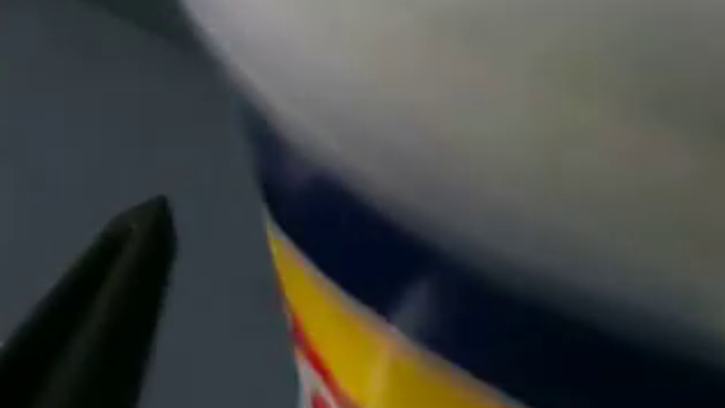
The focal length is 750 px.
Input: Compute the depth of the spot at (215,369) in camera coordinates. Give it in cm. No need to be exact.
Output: Depth: 24 cm.
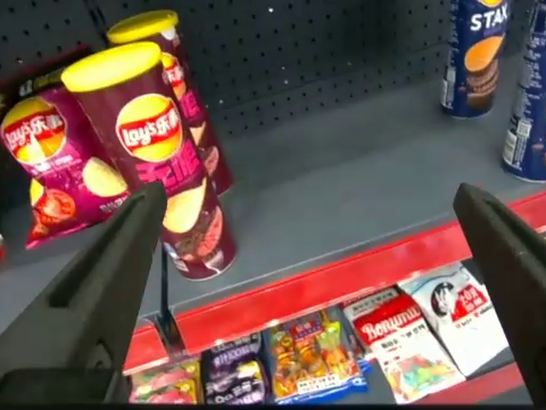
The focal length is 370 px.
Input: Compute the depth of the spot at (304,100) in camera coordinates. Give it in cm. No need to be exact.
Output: Depth: 58 cm.
